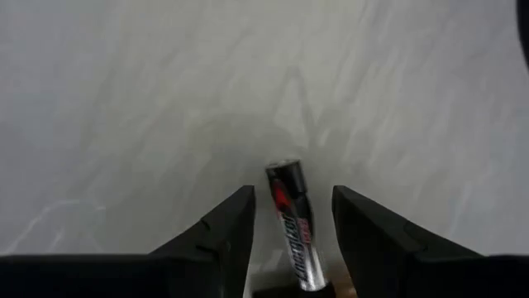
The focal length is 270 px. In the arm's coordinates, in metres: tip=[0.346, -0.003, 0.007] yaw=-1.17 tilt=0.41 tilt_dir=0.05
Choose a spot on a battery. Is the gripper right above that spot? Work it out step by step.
Battery: at (291, 223)
Spot straight below the gripper: (291, 198)
Offset right in the image ≈ -0.002 m
Offset up in the image ≈ -0.008 m
Image right, in the arm's axes = (cos(yaw), sin(yaw)) = (cos(-1.17), sin(-1.17)) = (0.390, -0.921)
Image up, in the arm's axes = (-sin(yaw), cos(yaw)) = (0.921, 0.390)
Move = offset right × image right + offset up × image up = -0.002 × (0.390, -0.921) + (-0.008) × (0.921, 0.390) = (-0.008, -0.001) m
Target = tip + move = (0.346, -0.003) + (-0.008, -0.001) = (0.338, -0.004) m
Distance to move = √((-0.008)² + (-0.001)²) = 0.008 m
Lined up (within 0.02 m)? 0.008 < 0.02, so yes
